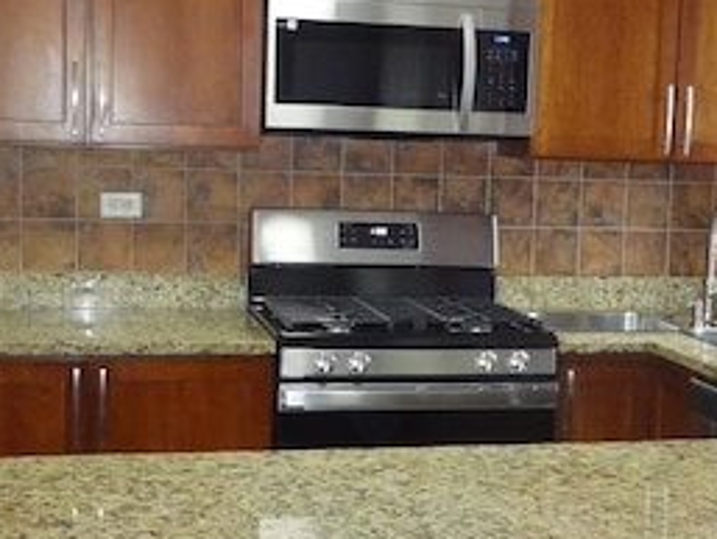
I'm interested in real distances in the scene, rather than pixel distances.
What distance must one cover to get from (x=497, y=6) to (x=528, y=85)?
216 millimetres

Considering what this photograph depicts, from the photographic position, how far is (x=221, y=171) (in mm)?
3698

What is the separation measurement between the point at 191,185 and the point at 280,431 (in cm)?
85

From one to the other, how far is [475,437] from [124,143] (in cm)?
114

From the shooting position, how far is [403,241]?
3.79 metres

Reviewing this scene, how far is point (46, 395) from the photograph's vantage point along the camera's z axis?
316cm

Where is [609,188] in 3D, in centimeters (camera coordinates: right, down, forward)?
(76, -24, 391)

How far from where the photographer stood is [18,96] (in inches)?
129

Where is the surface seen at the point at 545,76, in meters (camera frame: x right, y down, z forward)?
(0.49, -0.51, 3.44)

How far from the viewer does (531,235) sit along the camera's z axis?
12.7ft

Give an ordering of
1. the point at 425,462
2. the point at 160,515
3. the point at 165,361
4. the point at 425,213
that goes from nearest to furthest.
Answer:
the point at 160,515, the point at 425,462, the point at 165,361, the point at 425,213

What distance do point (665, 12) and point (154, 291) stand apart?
159 centimetres

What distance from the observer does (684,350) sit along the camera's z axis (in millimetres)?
3179

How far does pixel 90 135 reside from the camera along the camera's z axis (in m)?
3.30

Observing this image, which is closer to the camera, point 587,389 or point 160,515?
point 160,515

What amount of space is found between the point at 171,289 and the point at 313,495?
2.07 metres

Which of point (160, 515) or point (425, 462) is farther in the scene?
point (425, 462)

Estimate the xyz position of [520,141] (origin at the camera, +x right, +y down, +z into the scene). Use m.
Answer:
(0.44, -0.35, 3.53)

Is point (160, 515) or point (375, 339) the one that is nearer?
point (160, 515)

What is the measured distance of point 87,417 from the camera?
3.17 m

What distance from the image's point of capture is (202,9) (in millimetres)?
3306

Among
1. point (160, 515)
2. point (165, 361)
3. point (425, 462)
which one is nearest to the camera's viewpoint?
point (160, 515)

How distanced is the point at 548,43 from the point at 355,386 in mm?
1040
